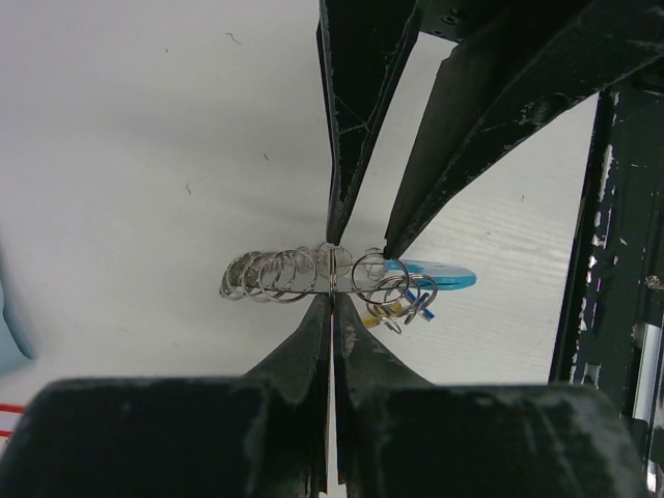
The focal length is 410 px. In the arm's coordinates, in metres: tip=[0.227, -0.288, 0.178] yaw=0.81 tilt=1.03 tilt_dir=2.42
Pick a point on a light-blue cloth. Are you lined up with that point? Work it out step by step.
Light-blue cloth: at (15, 348)
Spot straight below the gripper: (350, 305)
Error right in the picture: about -0.245 m
Error up in the picture: about -0.029 m
Picture right, in the arm's axes = (cos(yaw), sin(yaw)) = (cos(0.81), sin(0.81)) = (0.689, 0.724)
Picture up, in the arm's axes = (-sin(yaw), cos(yaw)) = (-0.724, 0.689)
Move = error right * picture right + error up * picture up = -0.245 * (0.689, 0.724) + (-0.029) * (-0.724, 0.689) = (-0.148, -0.197) m
Goal = tip + move = (0.227, -0.288) + (-0.148, -0.197) = (0.079, -0.485) m
Distance to move = sqrt((-0.148)^2 + (-0.197)^2) = 0.246 m
Lined up (within 0.02 m)? 0.246 >= 0.02, so no
